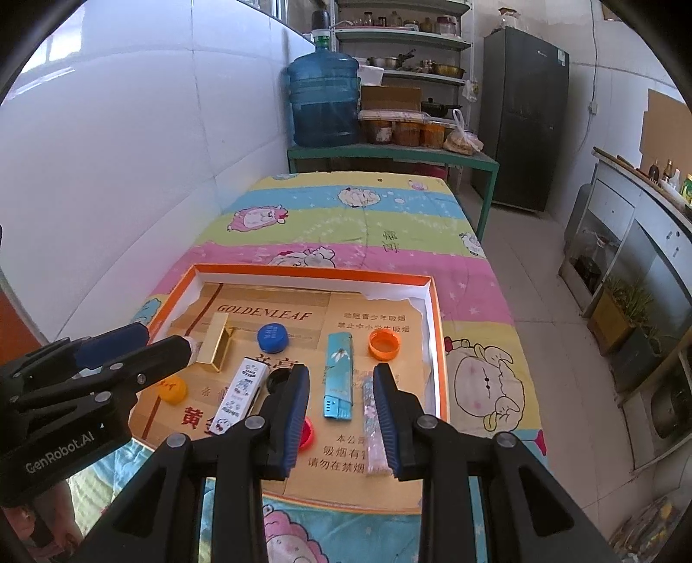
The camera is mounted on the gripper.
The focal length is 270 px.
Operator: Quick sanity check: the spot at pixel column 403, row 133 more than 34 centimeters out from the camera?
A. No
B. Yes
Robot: B.
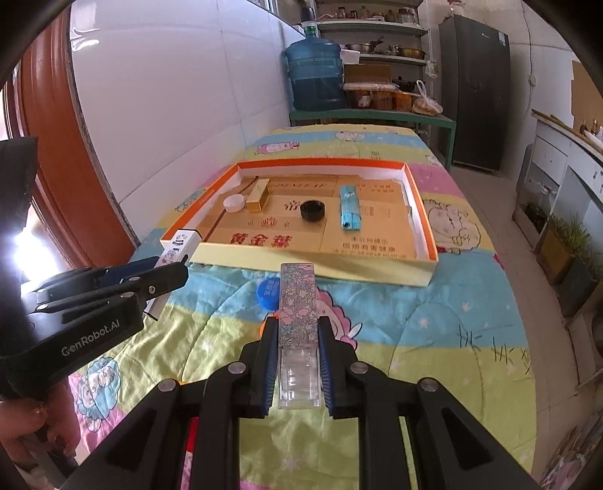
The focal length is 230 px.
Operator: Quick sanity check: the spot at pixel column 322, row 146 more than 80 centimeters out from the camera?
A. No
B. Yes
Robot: A.
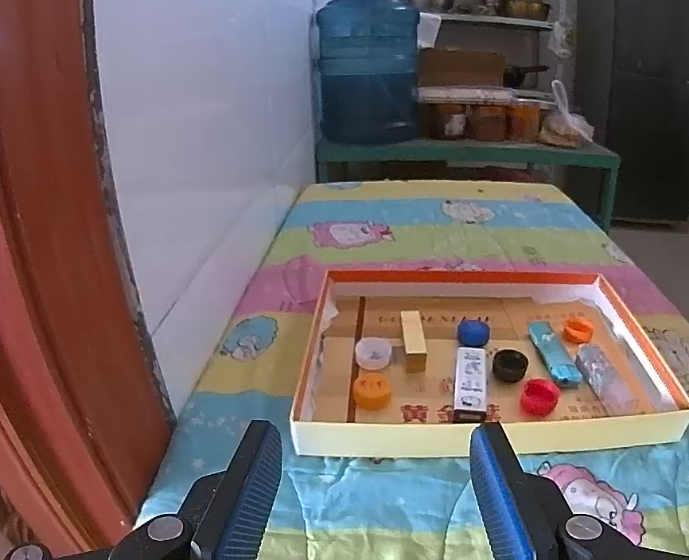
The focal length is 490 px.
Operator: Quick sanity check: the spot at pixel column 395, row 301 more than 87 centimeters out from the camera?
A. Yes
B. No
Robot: B.
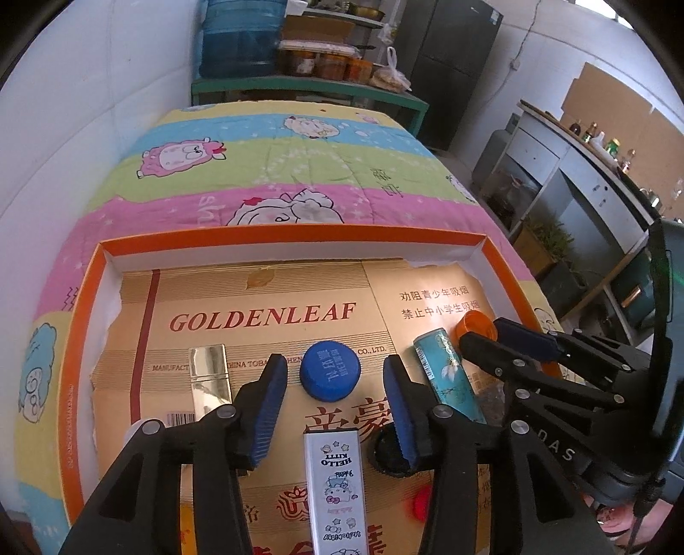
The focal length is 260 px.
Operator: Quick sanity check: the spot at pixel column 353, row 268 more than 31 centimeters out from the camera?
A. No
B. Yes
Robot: A.
